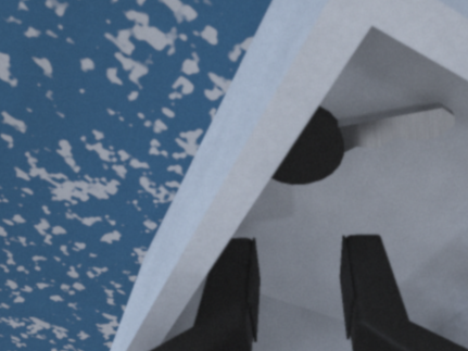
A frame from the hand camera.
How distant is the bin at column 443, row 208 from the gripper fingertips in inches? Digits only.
2.0
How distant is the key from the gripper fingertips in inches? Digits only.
1.3
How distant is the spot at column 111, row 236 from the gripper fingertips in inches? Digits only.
2.9
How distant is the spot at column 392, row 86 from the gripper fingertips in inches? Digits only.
1.9
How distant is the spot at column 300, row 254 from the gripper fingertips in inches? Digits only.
1.5
